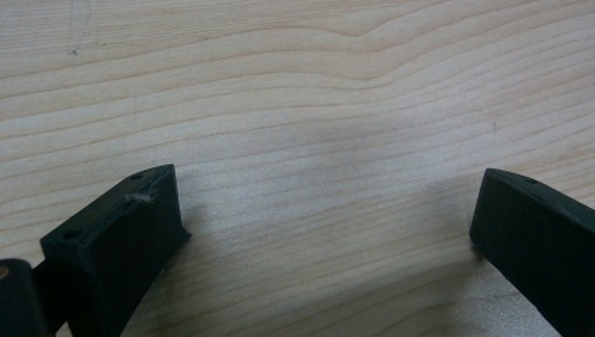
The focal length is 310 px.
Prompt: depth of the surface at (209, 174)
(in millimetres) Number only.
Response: 105

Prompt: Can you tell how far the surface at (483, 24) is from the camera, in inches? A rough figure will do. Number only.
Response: 5

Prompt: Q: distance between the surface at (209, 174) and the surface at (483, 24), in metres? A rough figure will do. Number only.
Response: 0.14

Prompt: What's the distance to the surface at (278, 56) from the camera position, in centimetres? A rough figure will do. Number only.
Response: 13

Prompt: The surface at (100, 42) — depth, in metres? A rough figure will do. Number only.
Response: 0.13

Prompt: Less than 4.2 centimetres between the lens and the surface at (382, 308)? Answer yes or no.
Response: No

